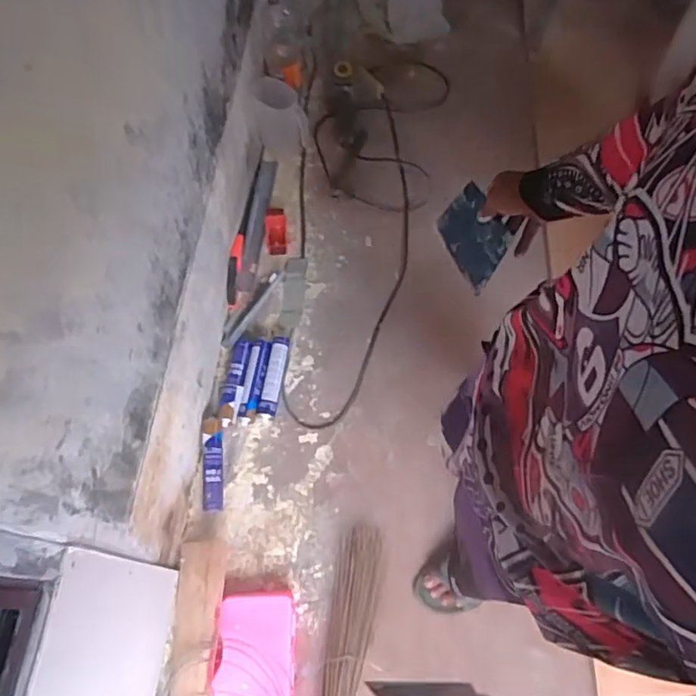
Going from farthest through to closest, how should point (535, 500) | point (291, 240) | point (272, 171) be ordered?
point (272, 171) → point (291, 240) → point (535, 500)

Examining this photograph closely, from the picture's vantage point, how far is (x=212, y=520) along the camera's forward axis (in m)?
1.341

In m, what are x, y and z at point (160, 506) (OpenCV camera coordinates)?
(-0.382, 0.322, 1.193)

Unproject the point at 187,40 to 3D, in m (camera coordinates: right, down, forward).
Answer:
(-0.320, -0.613, 1.169)

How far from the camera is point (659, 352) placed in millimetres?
273

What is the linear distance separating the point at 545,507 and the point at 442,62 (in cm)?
207.0

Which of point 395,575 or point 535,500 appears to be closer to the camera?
point 535,500

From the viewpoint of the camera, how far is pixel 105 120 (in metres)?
0.857

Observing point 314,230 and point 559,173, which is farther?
point 314,230

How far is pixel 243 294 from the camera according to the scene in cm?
160.4

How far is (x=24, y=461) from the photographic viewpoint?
725 mm

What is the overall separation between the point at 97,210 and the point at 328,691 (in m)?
0.988

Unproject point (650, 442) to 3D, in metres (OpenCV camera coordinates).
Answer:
(0.138, 0.043, 0.268)

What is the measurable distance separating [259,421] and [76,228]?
74.1 centimetres

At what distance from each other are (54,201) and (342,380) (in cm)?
88.8

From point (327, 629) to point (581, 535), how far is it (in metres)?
1.013

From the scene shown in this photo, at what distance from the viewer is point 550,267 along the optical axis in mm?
994

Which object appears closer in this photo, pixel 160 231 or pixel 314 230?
pixel 160 231

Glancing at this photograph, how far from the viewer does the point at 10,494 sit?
69.9cm

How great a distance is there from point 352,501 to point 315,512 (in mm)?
89

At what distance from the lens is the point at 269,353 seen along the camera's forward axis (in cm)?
151.3

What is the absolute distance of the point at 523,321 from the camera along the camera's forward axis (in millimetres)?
459

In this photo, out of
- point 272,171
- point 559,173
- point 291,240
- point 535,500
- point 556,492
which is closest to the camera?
point 556,492
